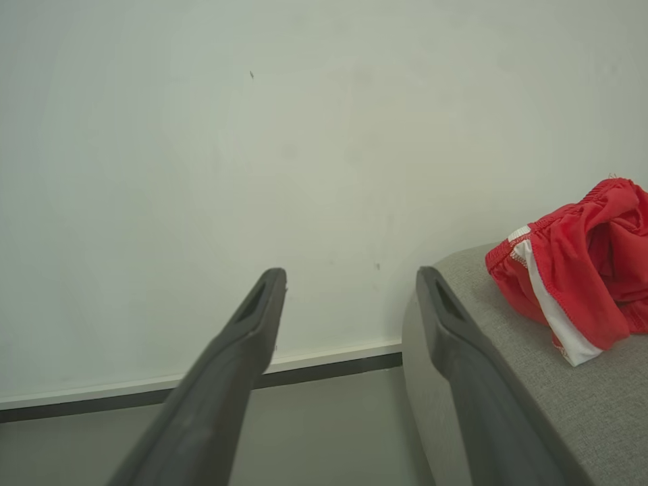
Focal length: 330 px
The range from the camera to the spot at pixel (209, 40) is 0.468 m.
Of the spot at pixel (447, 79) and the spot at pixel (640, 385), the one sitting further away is the spot at pixel (447, 79).
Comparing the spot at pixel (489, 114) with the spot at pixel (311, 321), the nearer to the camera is the spot at pixel (489, 114).
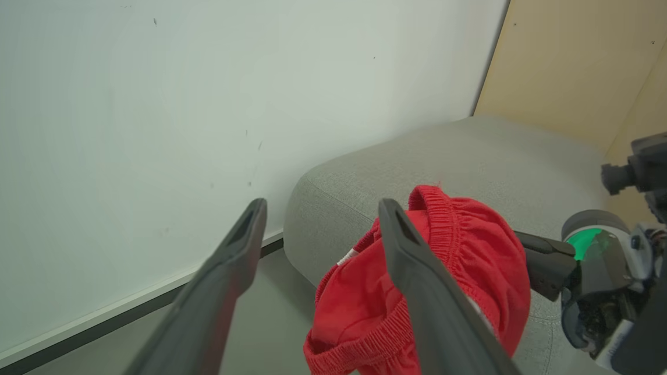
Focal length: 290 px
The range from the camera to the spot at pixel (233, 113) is 0.578 m.
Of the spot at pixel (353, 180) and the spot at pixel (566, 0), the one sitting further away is the spot at pixel (566, 0).
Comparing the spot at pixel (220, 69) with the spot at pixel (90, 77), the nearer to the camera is the spot at pixel (90, 77).
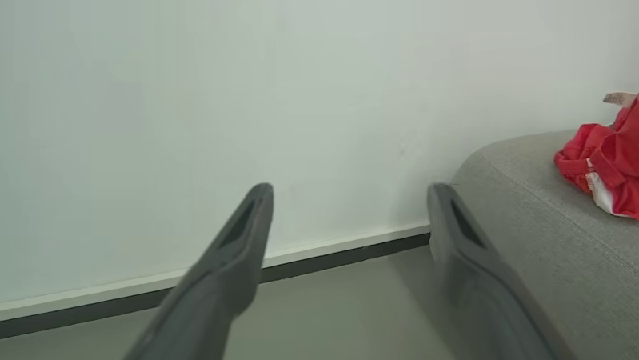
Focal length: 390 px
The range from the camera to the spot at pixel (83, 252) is 0.607 m.
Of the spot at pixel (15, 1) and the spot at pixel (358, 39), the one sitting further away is the spot at pixel (358, 39).
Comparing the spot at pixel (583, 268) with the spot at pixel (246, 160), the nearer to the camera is the spot at pixel (583, 268).
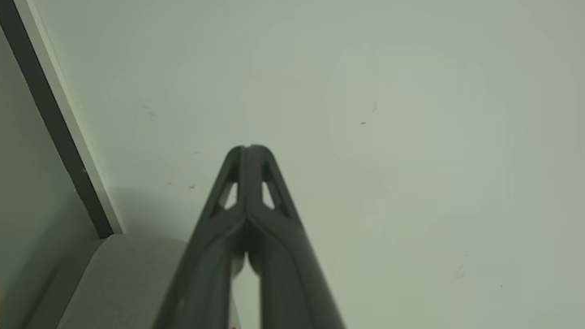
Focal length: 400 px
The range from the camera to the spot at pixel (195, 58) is 0.610 m.
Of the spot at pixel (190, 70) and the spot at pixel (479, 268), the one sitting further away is the spot at pixel (479, 268).
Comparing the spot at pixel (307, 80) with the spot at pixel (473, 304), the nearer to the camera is the spot at pixel (307, 80).
